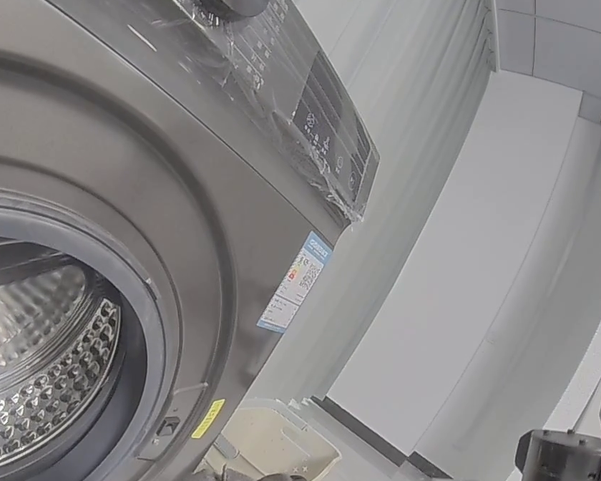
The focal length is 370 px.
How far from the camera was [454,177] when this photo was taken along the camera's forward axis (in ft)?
8.454

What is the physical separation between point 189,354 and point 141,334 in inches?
2.63

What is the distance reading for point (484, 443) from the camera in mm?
2163

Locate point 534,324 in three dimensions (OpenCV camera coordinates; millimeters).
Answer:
(1544, 498, 2271)

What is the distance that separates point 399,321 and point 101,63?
2.466 metres

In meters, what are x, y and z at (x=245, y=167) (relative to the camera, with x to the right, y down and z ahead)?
(-0.038, -0.053, 0.267)

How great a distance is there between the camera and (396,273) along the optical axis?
98.47 inches

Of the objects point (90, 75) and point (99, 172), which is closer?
point (90, 75)

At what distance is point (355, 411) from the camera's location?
2.345 meters

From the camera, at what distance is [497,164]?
8.285 feet

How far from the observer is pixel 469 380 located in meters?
2.303

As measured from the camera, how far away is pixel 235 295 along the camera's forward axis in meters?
0.323

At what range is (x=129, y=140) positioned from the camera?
19.6 centimetres

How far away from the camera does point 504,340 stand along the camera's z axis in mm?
2301

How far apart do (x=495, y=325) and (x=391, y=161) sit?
1347 millimetres

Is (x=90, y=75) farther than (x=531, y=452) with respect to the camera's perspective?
No

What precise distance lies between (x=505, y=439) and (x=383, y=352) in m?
0.991

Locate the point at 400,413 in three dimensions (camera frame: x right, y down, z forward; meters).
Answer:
(0.678, 1.082, 2.266)

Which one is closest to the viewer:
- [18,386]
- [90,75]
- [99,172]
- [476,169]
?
[90,75]

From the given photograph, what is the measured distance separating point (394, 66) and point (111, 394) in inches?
61.00

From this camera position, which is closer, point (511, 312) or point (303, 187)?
point (303, 187)

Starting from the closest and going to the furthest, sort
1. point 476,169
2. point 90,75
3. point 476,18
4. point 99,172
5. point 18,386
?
point 90,75
point 99,172
point 18,386
point 476,18
point 476,169

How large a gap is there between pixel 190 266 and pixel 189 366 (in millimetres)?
109
